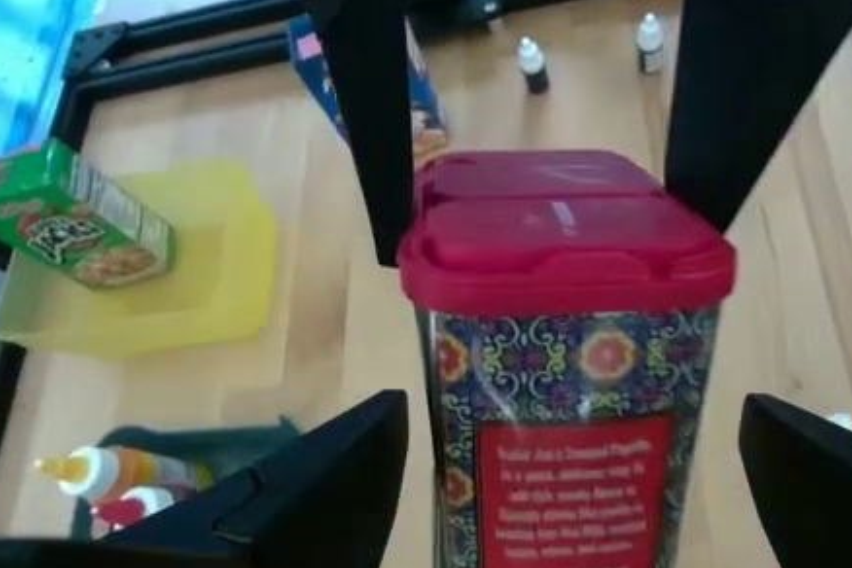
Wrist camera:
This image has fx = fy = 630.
claw alignment to the red-lidded tin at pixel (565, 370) (m; count right and up as positive) = [0.00, 0.02]
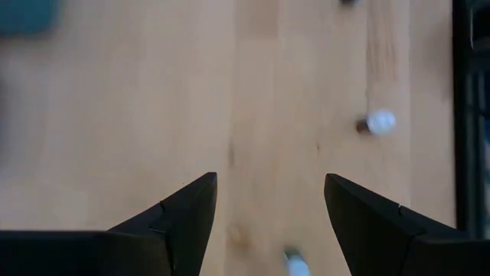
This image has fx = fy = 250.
claw alignment to the white-capped bottle at pixel (294, 264) (m; use signs: + is right and up) = [0.03, -0.12]
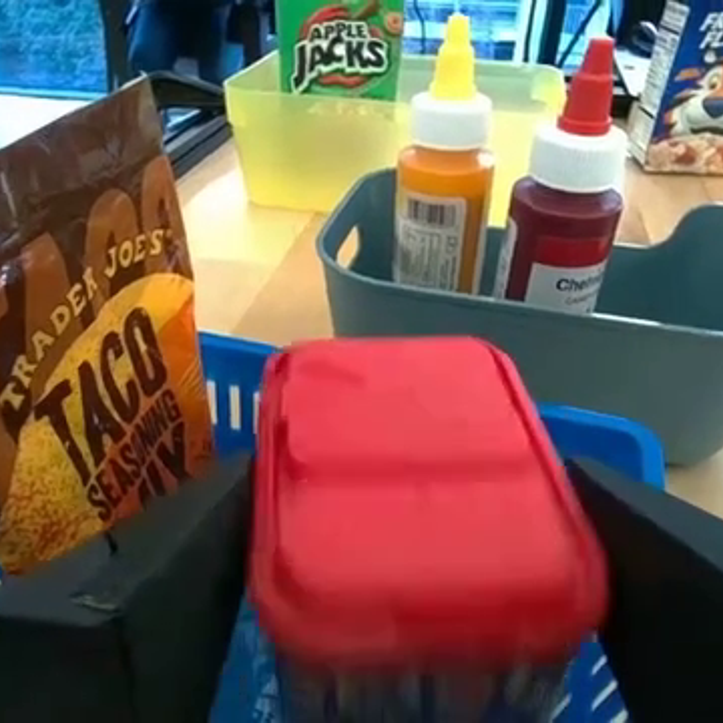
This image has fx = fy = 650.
claw alignment to the orange bottle at pixel (446, 181) (m; positive means right and up) = [0.02, 0.04]
